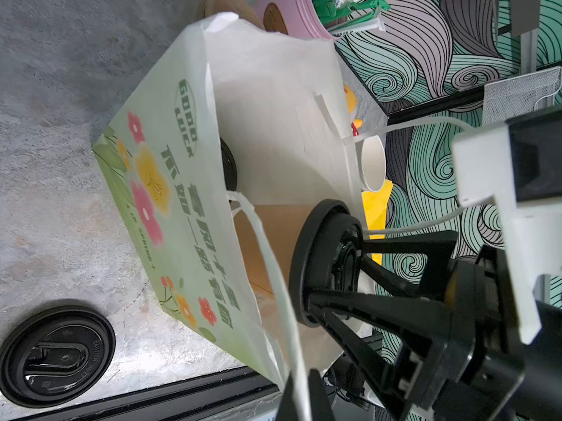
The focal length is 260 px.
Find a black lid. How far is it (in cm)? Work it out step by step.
Pixel: (57, 352)
Edge pixels: (33, 316), (77, 396)
Size in pixels = √((77 - 33)² + (396 - 316)²) = 91 px
Real size ≈ 8.7 cm
Distance = focal length × real size / size in pixels = 260 × 8.7 / 91 = 24.9 cm
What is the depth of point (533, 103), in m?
0.636
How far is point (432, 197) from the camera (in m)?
0.839
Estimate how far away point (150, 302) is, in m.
0.335
